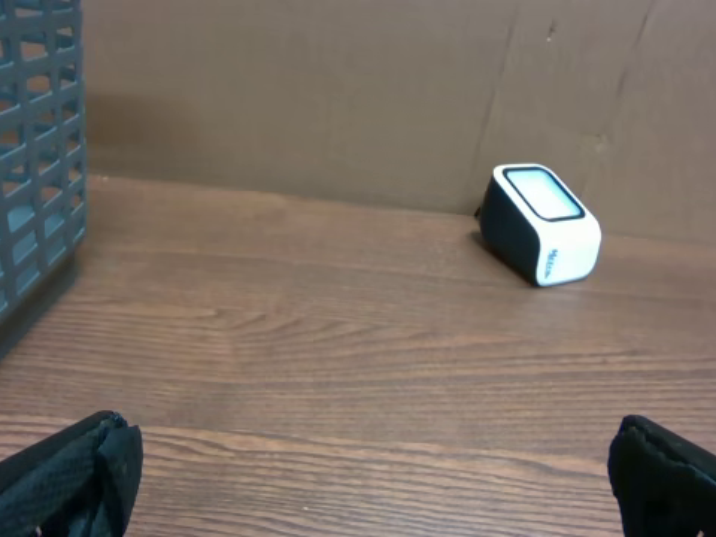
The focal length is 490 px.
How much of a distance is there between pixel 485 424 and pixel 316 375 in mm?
121

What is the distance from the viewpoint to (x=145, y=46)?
0.55 m

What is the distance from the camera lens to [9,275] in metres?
0.29

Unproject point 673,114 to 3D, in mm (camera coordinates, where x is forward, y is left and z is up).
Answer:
(568, -375, 184)

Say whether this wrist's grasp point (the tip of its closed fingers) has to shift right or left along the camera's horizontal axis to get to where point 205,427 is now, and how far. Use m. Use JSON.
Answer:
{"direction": "left", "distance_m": 0.093}

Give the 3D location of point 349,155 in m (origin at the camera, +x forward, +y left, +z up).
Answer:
(0.603, 0.010, 0.140)

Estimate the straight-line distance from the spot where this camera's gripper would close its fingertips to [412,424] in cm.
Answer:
23.7

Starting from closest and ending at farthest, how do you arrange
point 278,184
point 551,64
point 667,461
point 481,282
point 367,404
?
point 667,461 < point 367,404 < point 481,282 < point 551,64 < point 278,184

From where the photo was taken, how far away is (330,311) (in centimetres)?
41.6

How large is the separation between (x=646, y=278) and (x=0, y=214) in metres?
0.60

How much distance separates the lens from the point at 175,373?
33.0cm

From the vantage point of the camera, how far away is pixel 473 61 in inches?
21.47

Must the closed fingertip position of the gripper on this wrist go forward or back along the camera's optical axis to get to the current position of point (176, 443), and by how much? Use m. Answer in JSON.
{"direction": "forward", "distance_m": 0.188}

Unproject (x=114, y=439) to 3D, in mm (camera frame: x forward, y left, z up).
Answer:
(93, 47, -33)

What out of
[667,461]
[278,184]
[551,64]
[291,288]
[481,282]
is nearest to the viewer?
[667,461]

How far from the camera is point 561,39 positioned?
531 millimetres

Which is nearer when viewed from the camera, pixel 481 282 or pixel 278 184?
pixel 481 282

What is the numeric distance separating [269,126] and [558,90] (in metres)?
0.34

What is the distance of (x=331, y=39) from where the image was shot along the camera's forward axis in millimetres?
538

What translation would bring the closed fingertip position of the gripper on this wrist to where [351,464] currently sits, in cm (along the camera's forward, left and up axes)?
(19.2, 0.4, -8.3)

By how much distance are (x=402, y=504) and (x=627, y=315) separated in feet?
1.06

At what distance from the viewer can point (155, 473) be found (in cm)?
26.6

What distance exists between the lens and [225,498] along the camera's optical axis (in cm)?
25.8

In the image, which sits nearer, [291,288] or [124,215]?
[291,288]

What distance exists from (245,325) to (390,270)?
0.16 meters

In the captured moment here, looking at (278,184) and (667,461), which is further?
(278,184)

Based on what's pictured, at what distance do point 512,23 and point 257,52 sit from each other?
284mm
